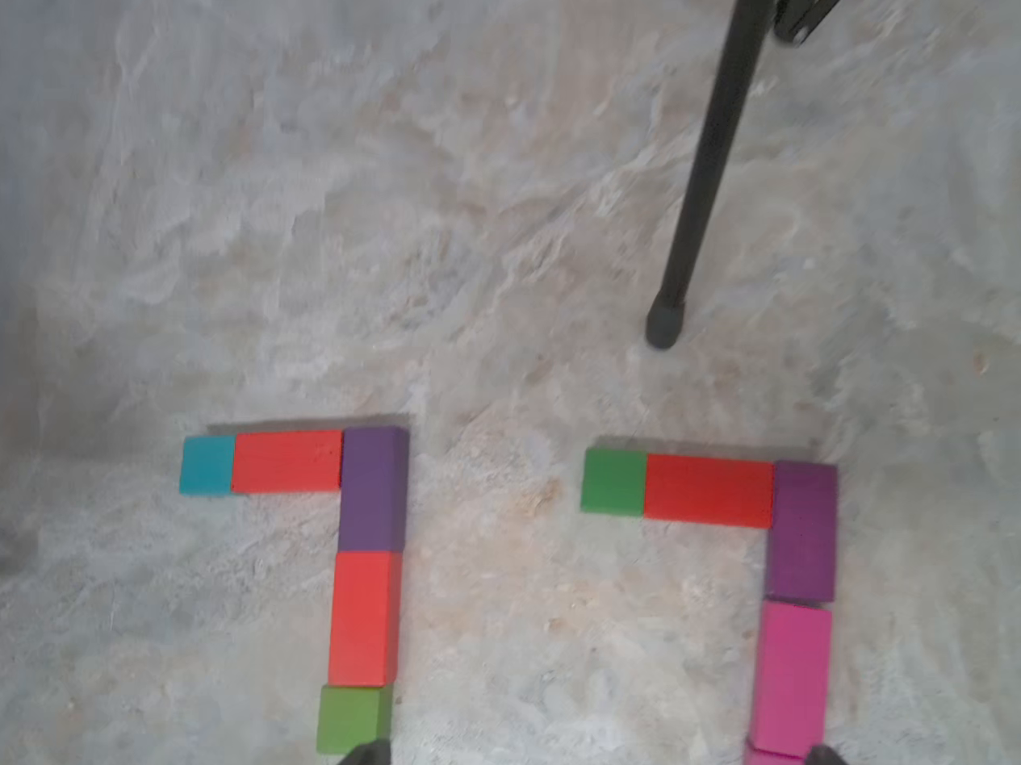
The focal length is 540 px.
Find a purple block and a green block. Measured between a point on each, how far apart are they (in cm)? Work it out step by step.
Purple block: pixel (372, 528), depth ≈ 27.6 cm
Green block: pixel (614, 468), depth ≈ 26.6 cm
Offset across the image ≈ 12.5 cm
Depth offset = 27.6 - 26.6 = 1.0 cm
Straight-line distance = √(offset across the image² + depth offset²) = √(12.5² + 1.0²) = 12.5 cm
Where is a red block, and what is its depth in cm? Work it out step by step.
Pixel: (695, 488)
Edges: (646, 486), (772, 495)
Span in the image = √((772 - 646)² + (495 - 486)²) = 126 px
Actual span ≈ 5.9 cm
Depth = focal length · actual span / span in the image = 540 · 5.9 / 126 = 25.3 cm
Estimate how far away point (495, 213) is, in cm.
31.6
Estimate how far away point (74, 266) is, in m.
0.345
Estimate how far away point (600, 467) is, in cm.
26.7
